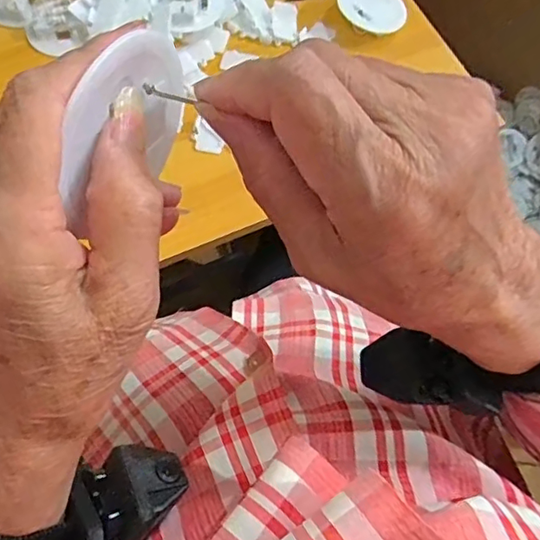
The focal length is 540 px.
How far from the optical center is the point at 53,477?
0.180 m

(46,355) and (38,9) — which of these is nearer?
(46,355)

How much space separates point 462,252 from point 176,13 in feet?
1.357

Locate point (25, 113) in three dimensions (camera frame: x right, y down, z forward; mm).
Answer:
(-62, -40, 134)

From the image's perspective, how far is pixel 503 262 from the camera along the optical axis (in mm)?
192

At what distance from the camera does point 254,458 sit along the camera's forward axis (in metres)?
0.250

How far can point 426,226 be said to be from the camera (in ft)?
0.506

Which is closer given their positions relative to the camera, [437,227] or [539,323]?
[437,227]

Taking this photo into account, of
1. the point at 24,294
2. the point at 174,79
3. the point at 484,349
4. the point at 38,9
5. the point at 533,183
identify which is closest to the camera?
the point at 24,294

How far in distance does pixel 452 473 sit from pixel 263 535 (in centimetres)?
10.1

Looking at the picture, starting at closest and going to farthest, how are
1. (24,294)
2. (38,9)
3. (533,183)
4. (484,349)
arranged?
(24,294) → (484,349) → (38,9) → (533,183)

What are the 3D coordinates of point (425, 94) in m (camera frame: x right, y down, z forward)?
(0.043, -0.049, 0.163)

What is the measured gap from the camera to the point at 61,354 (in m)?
0.153

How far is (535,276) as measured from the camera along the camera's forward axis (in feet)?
0.678

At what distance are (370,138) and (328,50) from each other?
3.6 cm

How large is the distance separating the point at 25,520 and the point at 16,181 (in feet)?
0.405

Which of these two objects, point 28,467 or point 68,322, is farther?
point 28,467

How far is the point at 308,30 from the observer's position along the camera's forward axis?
1.745 feet

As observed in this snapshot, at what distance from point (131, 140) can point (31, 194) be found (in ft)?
0.127

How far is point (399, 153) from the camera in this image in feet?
0.487

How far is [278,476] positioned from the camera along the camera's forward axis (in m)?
0.209

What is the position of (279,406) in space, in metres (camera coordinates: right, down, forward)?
(0.004, 0.065, 0.255)

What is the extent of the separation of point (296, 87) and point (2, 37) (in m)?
0.473
